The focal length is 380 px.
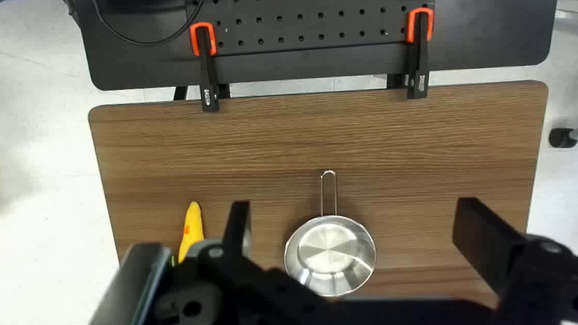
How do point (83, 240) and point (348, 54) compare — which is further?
point (83, 240)

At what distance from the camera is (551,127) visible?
1210mm

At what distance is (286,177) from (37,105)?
1.064 m

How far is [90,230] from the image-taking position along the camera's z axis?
1359mm

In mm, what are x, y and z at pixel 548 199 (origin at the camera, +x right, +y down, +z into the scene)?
(895, 128, 1296)

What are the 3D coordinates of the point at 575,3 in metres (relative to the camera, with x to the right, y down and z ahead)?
(0.833, -0.464, 1.106)

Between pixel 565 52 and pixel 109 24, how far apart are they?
4.108 ft

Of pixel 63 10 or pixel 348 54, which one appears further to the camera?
pixel 63 10

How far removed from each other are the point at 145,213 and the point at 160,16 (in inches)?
11.05

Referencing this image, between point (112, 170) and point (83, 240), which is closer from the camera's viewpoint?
point (112, 170)

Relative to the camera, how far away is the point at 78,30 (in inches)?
44.94

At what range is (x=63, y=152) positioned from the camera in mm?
1264

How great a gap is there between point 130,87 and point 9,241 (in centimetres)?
125.1

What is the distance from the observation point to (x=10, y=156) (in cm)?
127.2

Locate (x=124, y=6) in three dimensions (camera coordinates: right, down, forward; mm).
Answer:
(-203, -193, 471)

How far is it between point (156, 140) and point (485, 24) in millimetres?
454

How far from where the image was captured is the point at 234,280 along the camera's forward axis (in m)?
0.098

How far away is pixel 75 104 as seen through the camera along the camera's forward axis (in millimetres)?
1212

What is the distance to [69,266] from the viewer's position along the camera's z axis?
4.628 ft

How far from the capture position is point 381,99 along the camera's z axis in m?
0.504

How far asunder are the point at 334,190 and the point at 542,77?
98.4 cm

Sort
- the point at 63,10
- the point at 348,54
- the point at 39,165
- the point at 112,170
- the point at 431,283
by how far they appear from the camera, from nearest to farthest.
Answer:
the point at 348,54, the point at 112,170, the point at 431,283, the point at 63,10, the point at 39,165

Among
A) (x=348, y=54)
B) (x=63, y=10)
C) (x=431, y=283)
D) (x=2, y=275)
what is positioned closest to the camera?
(x=348, y=54)
